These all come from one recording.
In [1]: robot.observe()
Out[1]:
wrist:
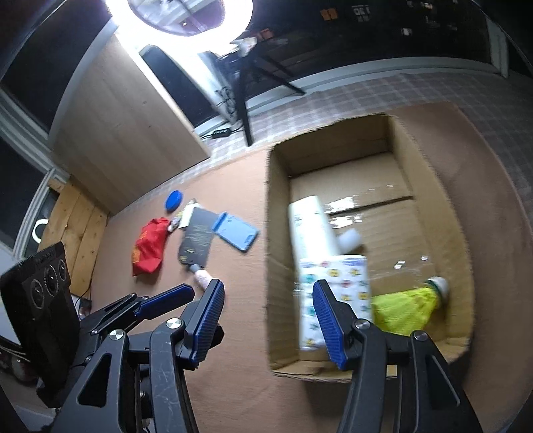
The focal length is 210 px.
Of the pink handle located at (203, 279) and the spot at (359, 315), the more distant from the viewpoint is the pink handle located at (203, 279).
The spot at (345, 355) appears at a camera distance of 2.5 in.
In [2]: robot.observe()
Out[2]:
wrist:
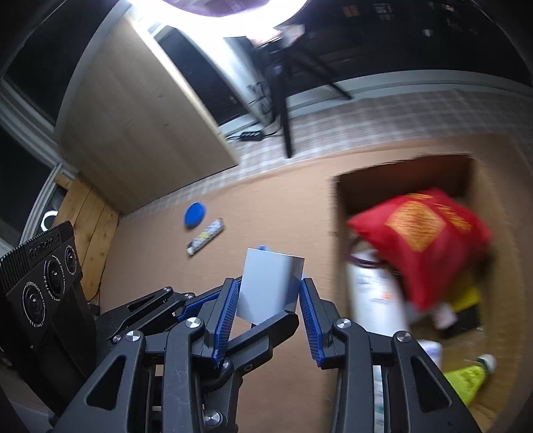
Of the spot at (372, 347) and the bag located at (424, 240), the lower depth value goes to the spot at (372, 347).
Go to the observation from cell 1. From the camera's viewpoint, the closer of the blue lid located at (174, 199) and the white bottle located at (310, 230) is the white bottle.
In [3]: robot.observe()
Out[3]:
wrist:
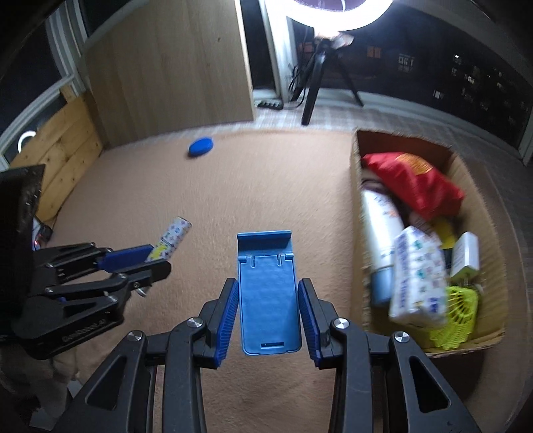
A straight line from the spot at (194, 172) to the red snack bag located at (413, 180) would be 12.8 in long.
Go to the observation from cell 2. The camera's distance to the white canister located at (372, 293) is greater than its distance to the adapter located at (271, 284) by 1.5 in.
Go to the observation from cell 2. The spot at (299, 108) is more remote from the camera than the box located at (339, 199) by 7.5 in.
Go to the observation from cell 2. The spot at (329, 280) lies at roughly 8.3 in from the camera.
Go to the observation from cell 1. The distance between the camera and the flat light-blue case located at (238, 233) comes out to 11.5 in.
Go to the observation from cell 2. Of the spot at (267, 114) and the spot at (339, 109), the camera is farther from the spot at (267, 114).
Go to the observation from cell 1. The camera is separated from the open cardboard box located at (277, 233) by 8.4 in.
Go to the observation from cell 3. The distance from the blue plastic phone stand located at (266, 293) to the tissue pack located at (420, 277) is 4.3 in.
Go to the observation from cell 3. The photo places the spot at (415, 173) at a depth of 6.5 in.
